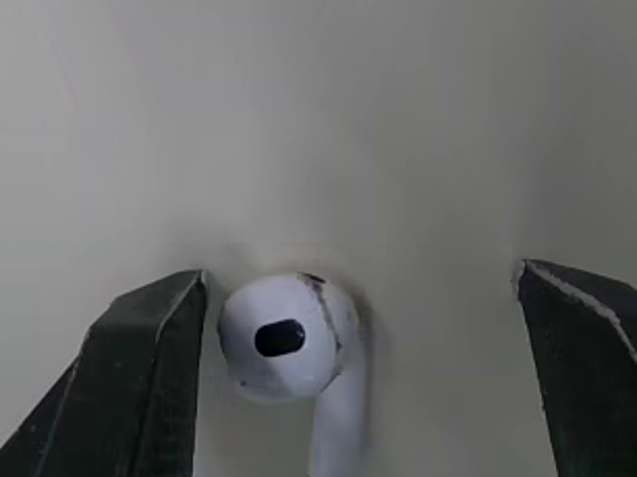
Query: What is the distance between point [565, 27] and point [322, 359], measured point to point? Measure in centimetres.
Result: 4.8 cm
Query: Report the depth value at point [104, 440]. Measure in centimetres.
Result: 6.7 cm
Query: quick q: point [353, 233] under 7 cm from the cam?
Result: no
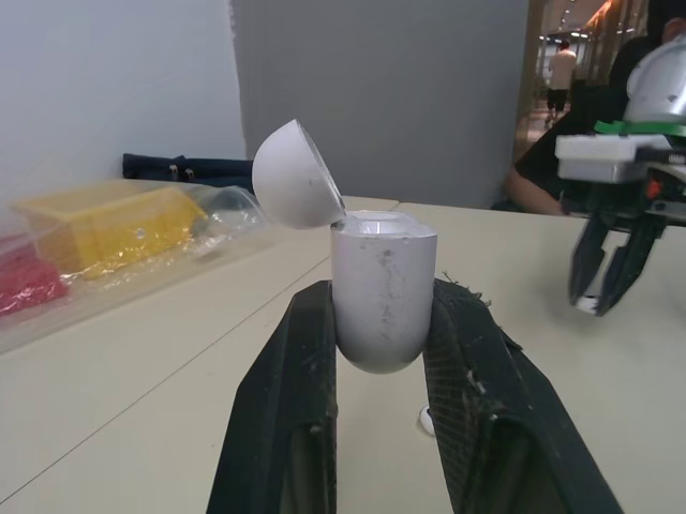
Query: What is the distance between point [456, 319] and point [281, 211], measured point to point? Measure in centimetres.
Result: 3.9 cm
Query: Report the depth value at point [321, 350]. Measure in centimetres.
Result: 6.9 cm
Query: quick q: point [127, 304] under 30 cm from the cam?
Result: no
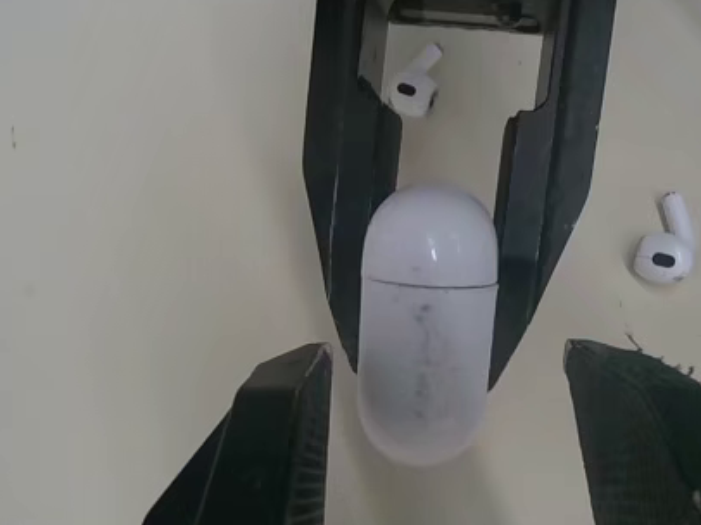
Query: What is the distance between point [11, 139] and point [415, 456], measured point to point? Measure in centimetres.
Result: 26.5 cm
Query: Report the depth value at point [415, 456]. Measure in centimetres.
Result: 10.2 cm
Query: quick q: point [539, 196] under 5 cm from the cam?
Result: no
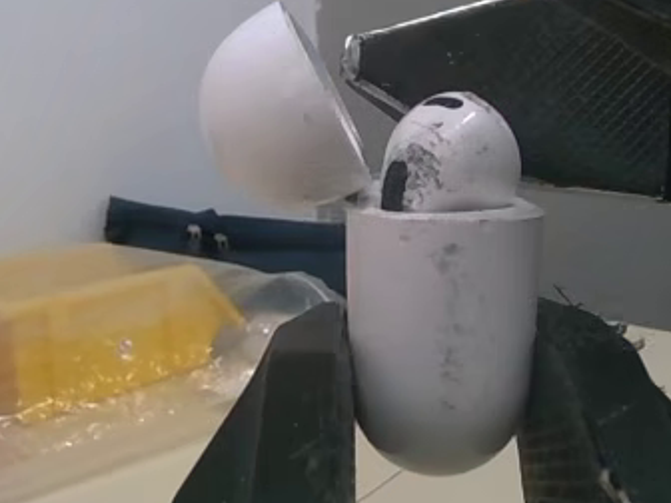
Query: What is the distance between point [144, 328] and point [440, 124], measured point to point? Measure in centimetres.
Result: 43.5 cm
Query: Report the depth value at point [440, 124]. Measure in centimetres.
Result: 7.4 cm
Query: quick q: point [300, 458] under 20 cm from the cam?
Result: yes
